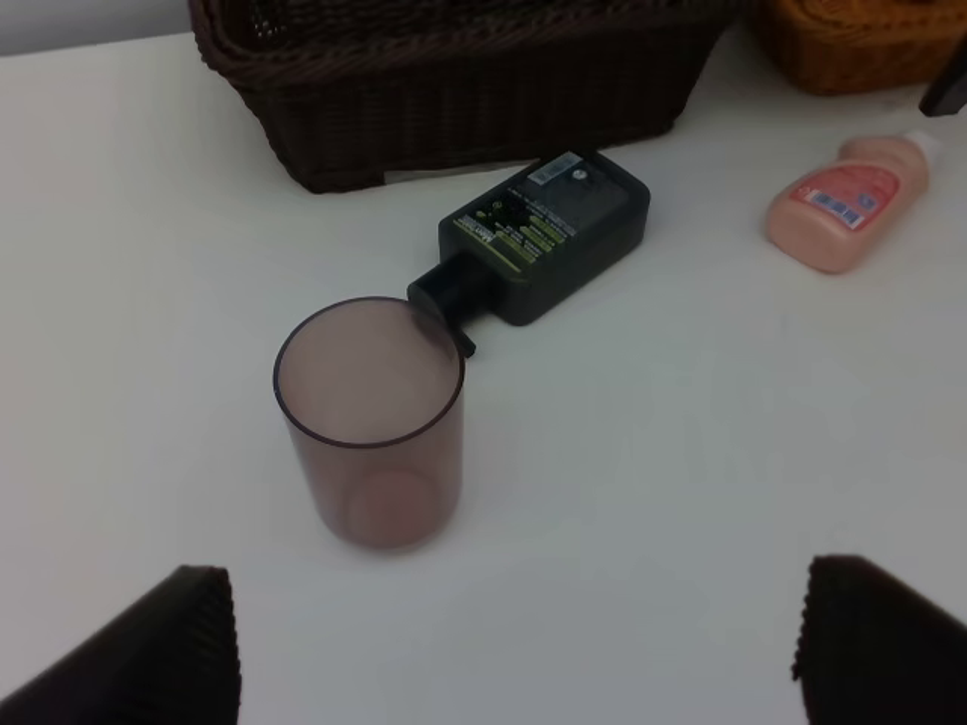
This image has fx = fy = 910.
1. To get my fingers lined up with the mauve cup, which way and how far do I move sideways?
53 millimetres left
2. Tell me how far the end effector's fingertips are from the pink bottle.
approx. 406 millimetres
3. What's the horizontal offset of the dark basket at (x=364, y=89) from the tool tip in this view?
65 millimetres left
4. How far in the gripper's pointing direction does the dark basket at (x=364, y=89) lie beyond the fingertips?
approx. 383 millimetres
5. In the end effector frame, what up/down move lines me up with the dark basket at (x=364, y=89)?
23 millimetres up
